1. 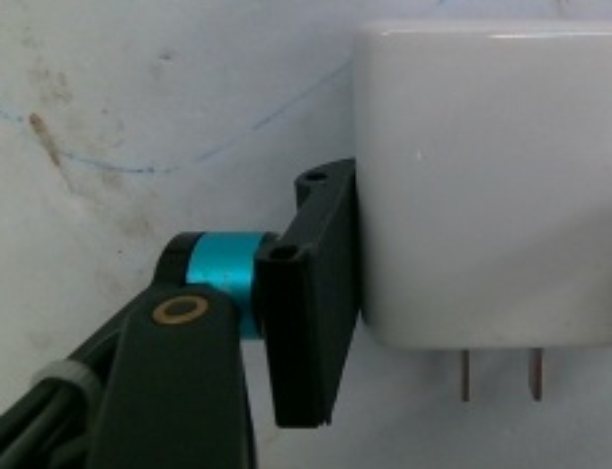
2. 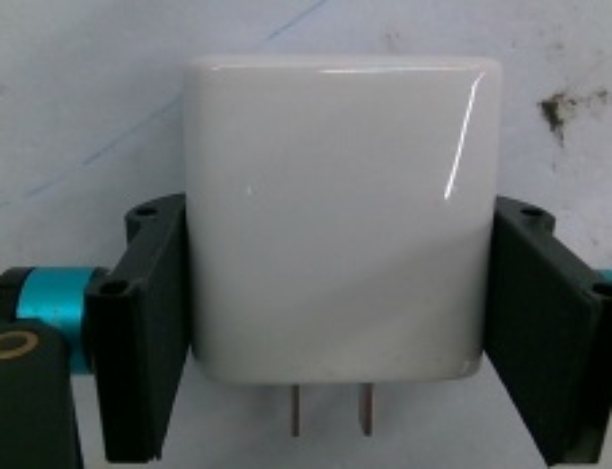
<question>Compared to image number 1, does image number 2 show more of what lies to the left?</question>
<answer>no</answer>
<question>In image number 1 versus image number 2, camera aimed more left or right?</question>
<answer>left</answer>
